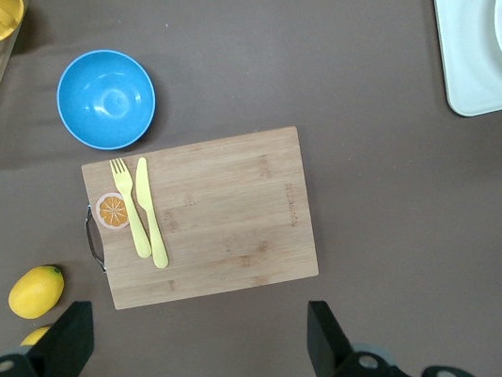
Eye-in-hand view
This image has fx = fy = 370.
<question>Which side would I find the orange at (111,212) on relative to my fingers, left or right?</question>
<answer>Left.</answer>
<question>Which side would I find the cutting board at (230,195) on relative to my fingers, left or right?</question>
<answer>Right.</answer>
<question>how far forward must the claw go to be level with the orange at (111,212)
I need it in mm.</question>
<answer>389 mm.</answer>
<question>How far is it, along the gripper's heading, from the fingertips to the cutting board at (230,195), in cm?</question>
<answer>39.1 cm.</answer>
